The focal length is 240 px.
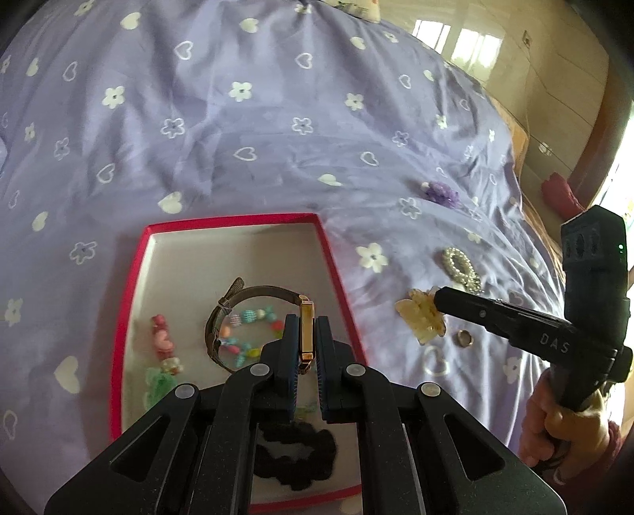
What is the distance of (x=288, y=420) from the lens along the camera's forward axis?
0.067 meters

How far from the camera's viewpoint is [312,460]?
13.3 centimetres

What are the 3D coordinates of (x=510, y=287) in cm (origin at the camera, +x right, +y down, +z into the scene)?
(36.7, 4.8, 32.5)

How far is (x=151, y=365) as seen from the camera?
17.3cm

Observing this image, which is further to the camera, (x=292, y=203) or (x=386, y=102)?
(x=386, y=102)

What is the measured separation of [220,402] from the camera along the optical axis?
0.061m

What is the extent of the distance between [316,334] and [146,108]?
1.465 ft

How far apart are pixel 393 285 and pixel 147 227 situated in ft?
0.991

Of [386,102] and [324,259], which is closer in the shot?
[324,259]

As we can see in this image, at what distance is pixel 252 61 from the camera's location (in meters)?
0.337

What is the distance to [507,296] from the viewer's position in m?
0.313

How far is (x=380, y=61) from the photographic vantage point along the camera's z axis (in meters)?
0.394

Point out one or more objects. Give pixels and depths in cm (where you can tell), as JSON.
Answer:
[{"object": "black scrunchie", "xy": [295, 452], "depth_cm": 13.8}, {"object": "red box", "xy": [126, 300], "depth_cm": 18.6}, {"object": "gold watch", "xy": [306, 332], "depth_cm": 11.0}, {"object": "pink charm", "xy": [162, 342], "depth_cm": 18.2}, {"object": "bead bracelet", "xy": [246, 337]}]

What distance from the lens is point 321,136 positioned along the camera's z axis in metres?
0.440

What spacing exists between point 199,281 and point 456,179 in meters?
0.664

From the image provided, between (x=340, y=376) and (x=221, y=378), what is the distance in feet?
0.476

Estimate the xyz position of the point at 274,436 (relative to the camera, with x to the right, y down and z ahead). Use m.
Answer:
(-0.022, 0.127, 0.143)

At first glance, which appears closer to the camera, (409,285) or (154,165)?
(409,285)
